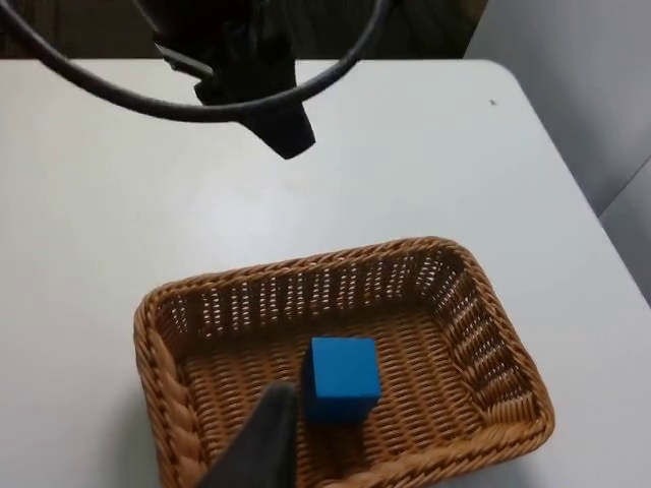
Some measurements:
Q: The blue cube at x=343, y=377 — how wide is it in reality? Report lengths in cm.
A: ~6.4 cm.
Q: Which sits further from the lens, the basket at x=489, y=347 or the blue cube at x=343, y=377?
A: The basket.
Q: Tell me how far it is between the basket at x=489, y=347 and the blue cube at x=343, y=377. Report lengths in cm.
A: ~14.8 cm.
